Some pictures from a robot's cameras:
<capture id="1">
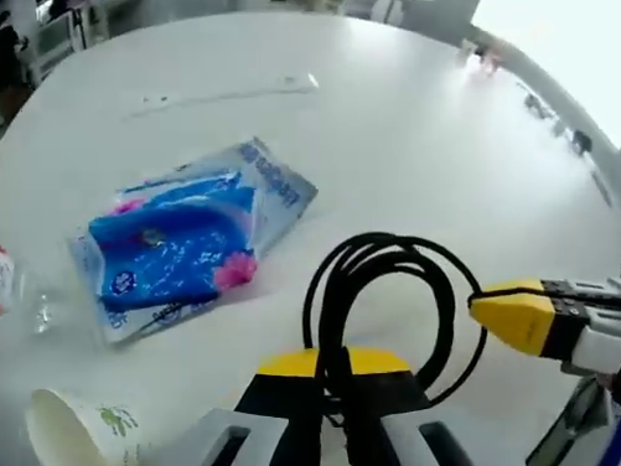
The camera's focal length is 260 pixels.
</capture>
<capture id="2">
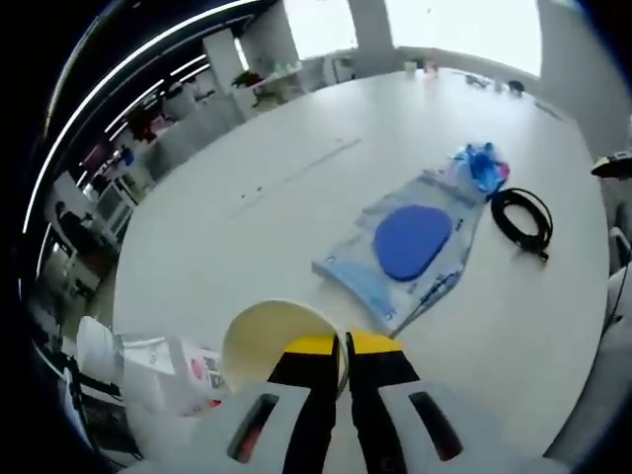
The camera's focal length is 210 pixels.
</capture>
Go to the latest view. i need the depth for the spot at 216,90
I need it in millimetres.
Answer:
Maybe 3211 mm.
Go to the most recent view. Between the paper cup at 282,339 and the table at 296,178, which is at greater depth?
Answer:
The table, it's more distant.
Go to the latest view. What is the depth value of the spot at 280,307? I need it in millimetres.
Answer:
That's 108 mm.
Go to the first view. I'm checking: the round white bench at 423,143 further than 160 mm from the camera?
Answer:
Yes.
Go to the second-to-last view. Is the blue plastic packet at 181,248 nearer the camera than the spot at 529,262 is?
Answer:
Yes.
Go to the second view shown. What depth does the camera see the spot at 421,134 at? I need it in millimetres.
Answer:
Its depth is about 382 mm.
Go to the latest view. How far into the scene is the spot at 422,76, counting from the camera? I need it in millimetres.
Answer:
About 817 mm from the camera.
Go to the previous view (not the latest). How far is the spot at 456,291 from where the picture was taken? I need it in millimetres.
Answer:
Roughly 224 mm.
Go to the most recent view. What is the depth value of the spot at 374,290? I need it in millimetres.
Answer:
The spot at 374,290 sits about 197 mm away.
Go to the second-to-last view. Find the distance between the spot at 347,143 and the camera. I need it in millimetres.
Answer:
About 307 mm.
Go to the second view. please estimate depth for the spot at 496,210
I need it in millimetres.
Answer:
Depth: 225 mm.
